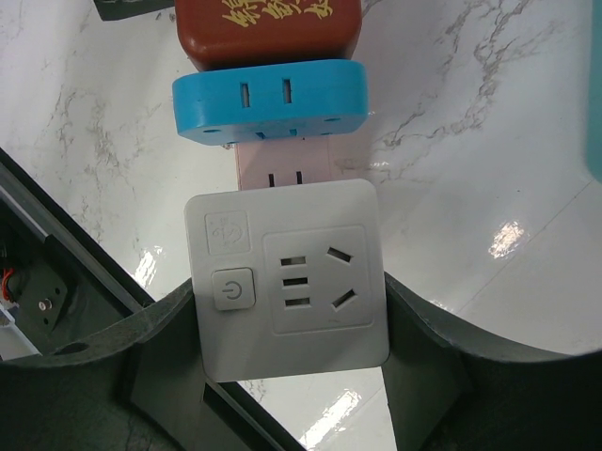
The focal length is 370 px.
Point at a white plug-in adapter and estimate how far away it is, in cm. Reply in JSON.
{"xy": [287, 257], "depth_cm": 11.2}
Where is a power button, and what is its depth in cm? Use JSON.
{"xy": [232, 284], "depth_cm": 11.2}
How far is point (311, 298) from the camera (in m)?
0.112
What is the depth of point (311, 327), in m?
0.113
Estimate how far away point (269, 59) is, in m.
0.113
